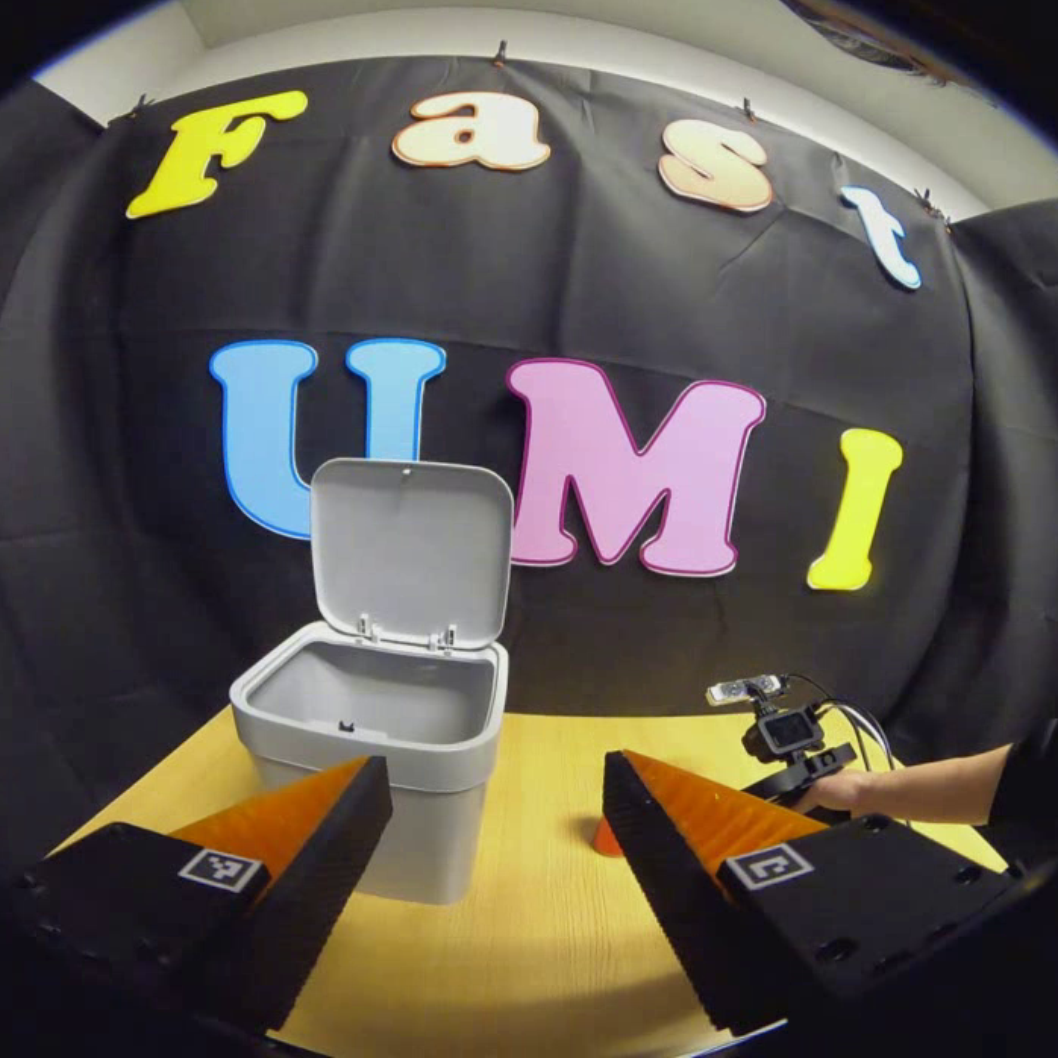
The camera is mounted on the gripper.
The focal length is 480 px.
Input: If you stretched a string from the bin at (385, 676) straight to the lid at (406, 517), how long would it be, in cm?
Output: 20.4 cm
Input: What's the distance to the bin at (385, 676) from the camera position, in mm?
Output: 486 mm
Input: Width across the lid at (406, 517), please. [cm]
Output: 19.0 cm
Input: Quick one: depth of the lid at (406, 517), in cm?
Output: 43.0 cm
